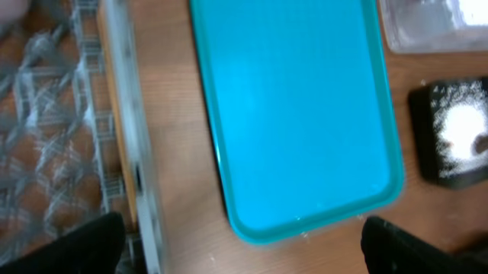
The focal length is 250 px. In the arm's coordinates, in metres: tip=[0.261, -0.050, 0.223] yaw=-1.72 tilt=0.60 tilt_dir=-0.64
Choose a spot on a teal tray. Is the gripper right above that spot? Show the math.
Teal tray: pixel (293, 69)
Spot straight below the gripper: (188, 176)
Error right in the image ≈ 0.150 m
Error up in the image ≈ 0.155 m
Image right, in the arm's axes = (cos(yaw), sin(yaw)) = (cos(-1.72), sin(-1.72)) = (-0.149, -0.989)
Image up, in the arm's axes = (-sin(yaw), cos(yaw)) = (0.989, -0.149)
Move = error right · image right + error up · image up = 0.150 · (-0.149, -0.989) + 0.155 · (0.989, -0.149) = (0.131, -0.171) m
Target = tip + move = (0.261, -0.050) + (0.131, -0.171) = (0.392, -0.221) m
Length of the move = √(0.131² + (-0.171)²) = 0.215 m
Lined up (within 0.02 m)? 0.215 ≥ 0.02, so no
